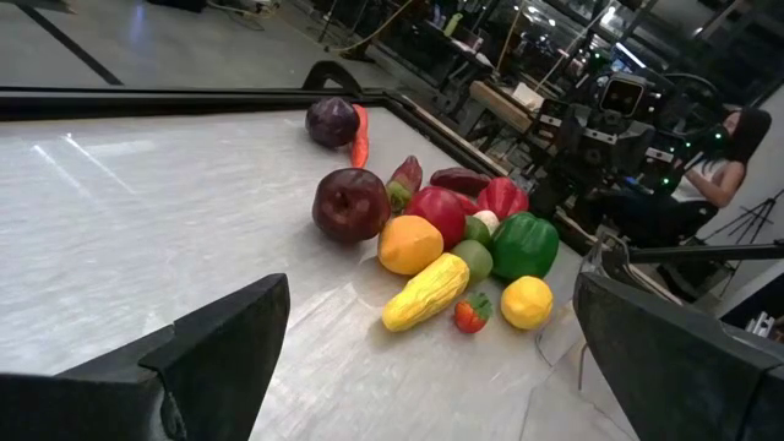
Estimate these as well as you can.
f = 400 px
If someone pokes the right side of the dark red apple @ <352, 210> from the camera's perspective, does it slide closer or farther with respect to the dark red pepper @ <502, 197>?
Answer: Farther
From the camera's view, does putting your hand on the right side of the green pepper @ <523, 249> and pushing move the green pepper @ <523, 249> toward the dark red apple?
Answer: Yes
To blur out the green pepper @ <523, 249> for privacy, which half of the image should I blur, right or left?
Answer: Right
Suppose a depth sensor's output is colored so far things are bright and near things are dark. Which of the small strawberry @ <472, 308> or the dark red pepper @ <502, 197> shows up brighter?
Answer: The dark red pepper
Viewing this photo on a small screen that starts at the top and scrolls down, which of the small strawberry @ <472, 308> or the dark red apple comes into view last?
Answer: The small strawberry
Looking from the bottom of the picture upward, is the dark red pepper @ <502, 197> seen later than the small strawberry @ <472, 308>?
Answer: Yes
